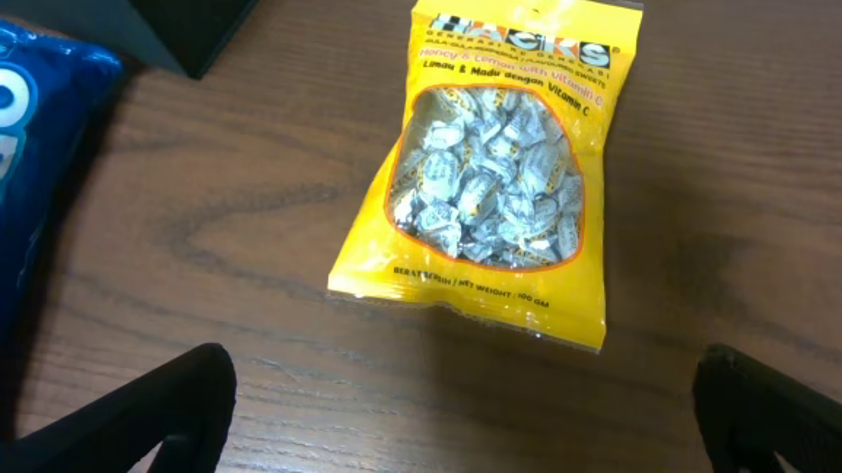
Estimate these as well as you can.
Sweeping across the image from its left edge, which of the yellow sweet packet at pixel (474, 238) or the blue Oreo pack would the gripper draw level with first? the blue Oreo pack
From the camera's view, is it false that the blue Oreo pack is to the left of the gripper? no
If a banner gradually covered the image from the bottom up, which of the yellow sweet packet at pixel (474, 238) or the blue Oreo pack would be hidden first? the yellow sweet packet
